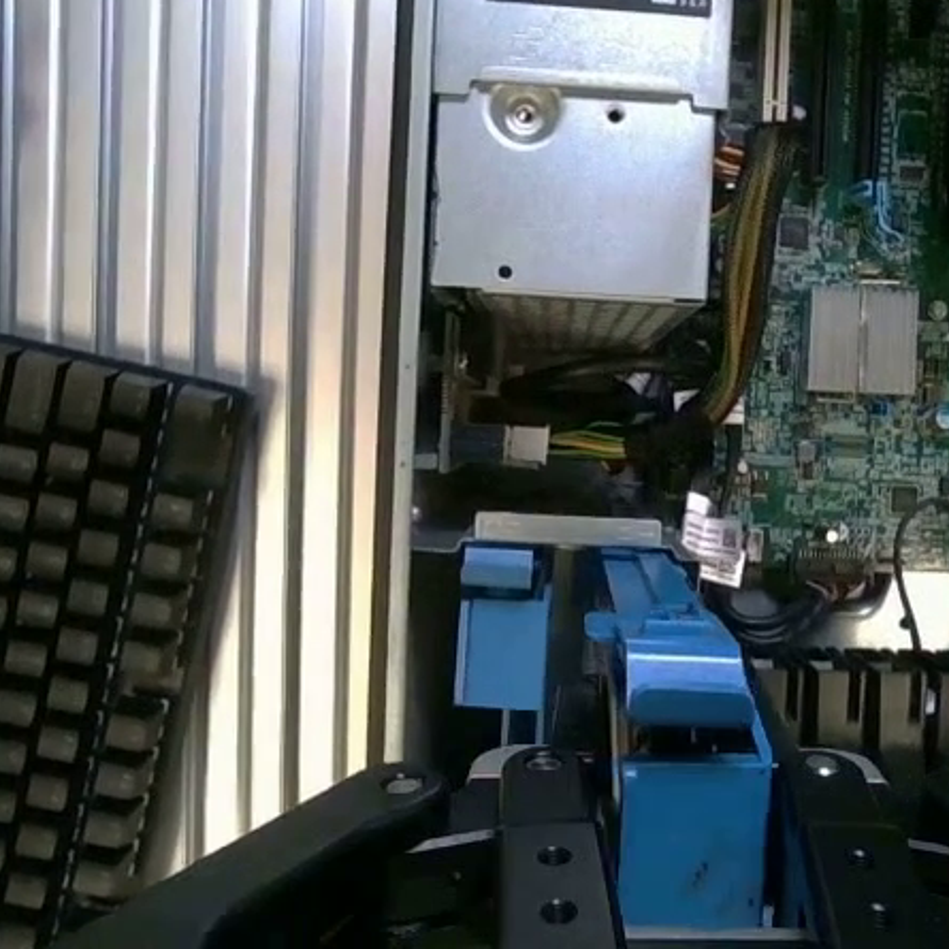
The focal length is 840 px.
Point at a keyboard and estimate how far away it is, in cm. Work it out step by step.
Location: (50, 630)
Opposite edges: (83, 355), (83, 905)
Size in pixels = 905 - 355 = 550 px
Real size ≈ 21.5 cm
Distance from the camera = focal length · real size / size in pixels = 840 · 21.5 / 550 = 32.8 cm
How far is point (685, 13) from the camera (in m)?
0.19
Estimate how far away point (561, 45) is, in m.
0.19
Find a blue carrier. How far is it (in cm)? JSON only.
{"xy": [677, 724], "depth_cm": 11.9}
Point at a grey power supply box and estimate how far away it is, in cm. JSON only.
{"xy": [570, 158], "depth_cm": 18.9}
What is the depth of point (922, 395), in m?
0.34
